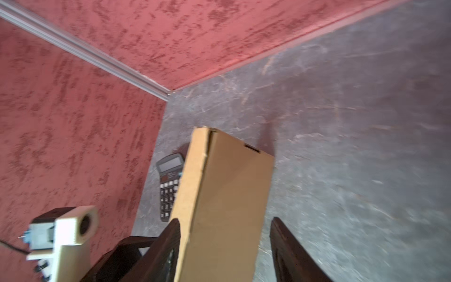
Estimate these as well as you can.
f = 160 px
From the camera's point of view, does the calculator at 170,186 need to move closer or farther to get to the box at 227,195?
closer
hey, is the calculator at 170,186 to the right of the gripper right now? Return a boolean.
false
